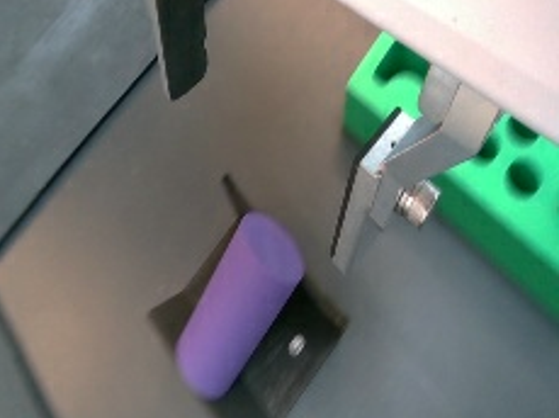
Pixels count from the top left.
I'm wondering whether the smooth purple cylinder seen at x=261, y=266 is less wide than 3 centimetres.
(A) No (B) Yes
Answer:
(A)
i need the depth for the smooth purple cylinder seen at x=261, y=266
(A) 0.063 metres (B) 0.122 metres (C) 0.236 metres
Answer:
(C)
